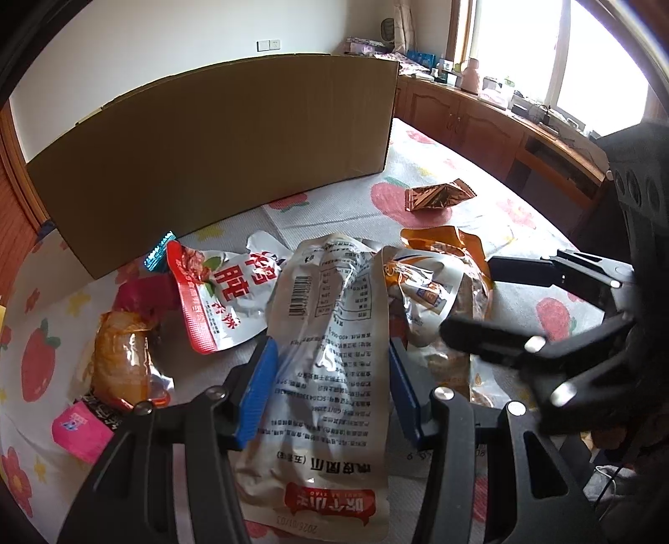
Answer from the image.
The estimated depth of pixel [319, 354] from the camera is 0.108 m.
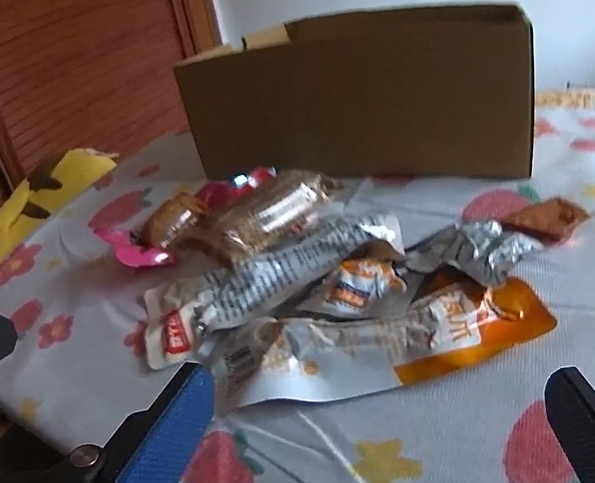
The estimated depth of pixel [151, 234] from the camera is 0.298 m.
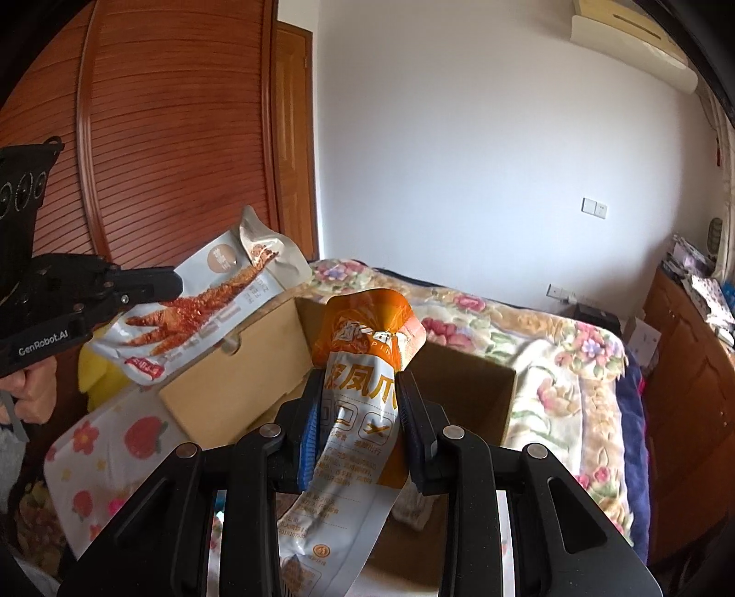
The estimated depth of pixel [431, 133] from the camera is 1.461 m.
